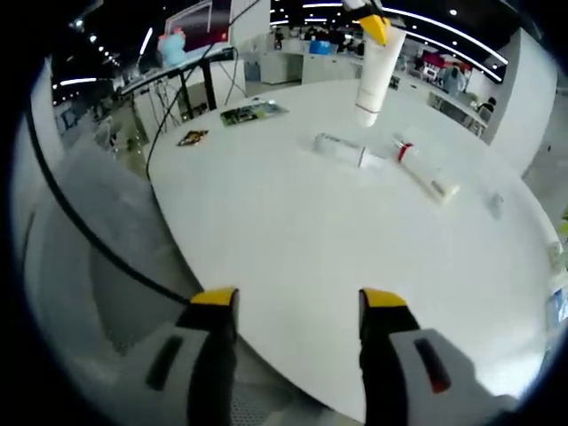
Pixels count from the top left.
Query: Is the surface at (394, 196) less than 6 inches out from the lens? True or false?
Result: False.
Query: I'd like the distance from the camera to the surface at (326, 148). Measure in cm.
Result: 29.2 centimetres.
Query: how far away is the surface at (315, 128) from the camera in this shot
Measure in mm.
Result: 366 millimetres.
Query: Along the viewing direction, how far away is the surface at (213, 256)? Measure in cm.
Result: 18.2 centimetres.
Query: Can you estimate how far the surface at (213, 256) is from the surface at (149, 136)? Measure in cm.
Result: 182.3 centimetres.
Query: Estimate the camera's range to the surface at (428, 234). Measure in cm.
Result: 20.6 centimetres.
